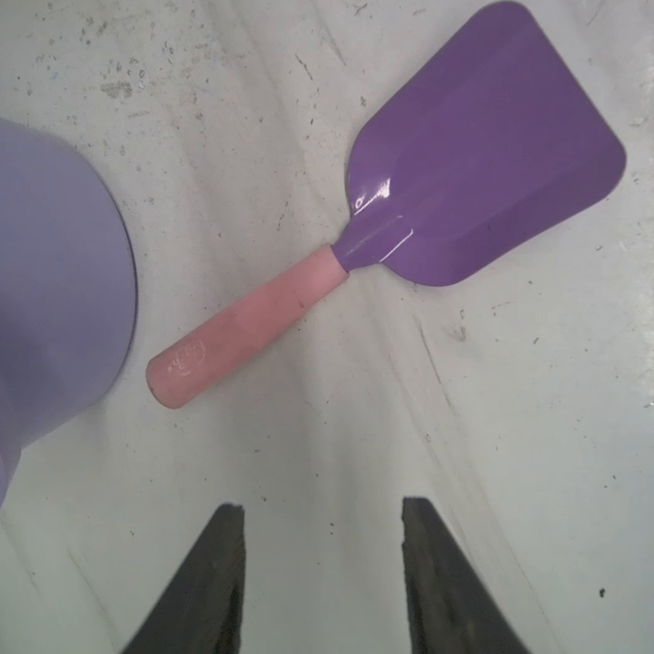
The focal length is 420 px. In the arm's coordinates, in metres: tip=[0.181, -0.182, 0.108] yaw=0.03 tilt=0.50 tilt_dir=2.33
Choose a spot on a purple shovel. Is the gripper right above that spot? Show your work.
Purple shovel: at (489, 150)
Spot straight below the gripper: (382, 380)
Error right in the image ≈ 0.040 m
Error up in the image ≈ 0.088 m
Image right, in the arm's axes = (cos(yaw), sin(yaw)) = (cos(0.03), sin(0.03)) = (1.000, 0.030)
Image up, in the arm's axes = (-sin(yaw), cos(yaw)) = (-0.030, 1.000)
Move = error right × image right + error up × image up = 0.040 × (1.000, 0.030) + 0.088 × (-0.030, 1.000) = (0.037, 0.089) m
Target = tip + move = (0.181, -0.182) + (0.037, 0.089) = (0.218, -0.093) m
Distance to move = √(0.037² + 0.089²) = 0.096 m
Lined up (within 0.02 m)? 0.096 ≥ 0.02, so no
